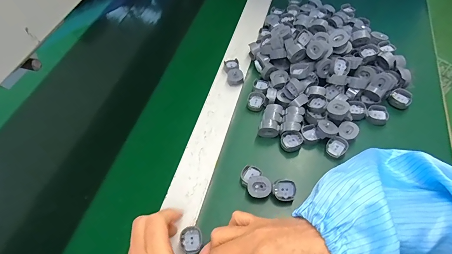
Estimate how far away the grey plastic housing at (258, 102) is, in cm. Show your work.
Opposite edges: (247, 101), (267, 101)
True size ≈ 3.1 cm
Size in the image = 267 − 247 = 20 px
Focal length ≈ 290 px
Distance = focal length × true size / size in the image = 290 × 3.1 / 20 = 45.0 cm
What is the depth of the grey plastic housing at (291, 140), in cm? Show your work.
Opposite edges: (279, 141), (303, 141)
True size ≈ 3.2 cm
Size in the image = 303 − 279 = 24 px
Distance = focal length × true size / size in the image = 290 × 3.2 / 24 = 38.7 cm
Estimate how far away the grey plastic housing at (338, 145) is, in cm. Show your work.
Opposite edges: (325, 147), (348, 147)
True size ≈ 3.0 cm
Size in the image = 348 − 325 = 23 px
Distance = focal length × true size / size in the image = 290 × 3.0 / 23 = 37.8 cm
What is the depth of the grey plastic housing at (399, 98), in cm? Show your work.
Opposite edges: (387, 99), (412, 99)
True size ≈ 3.6 cm
Size in the image = 412 − 387 = 25 px
Distance = focal length × true size / size in the image = 290 × 3.6 / 25 = 41.8 cm
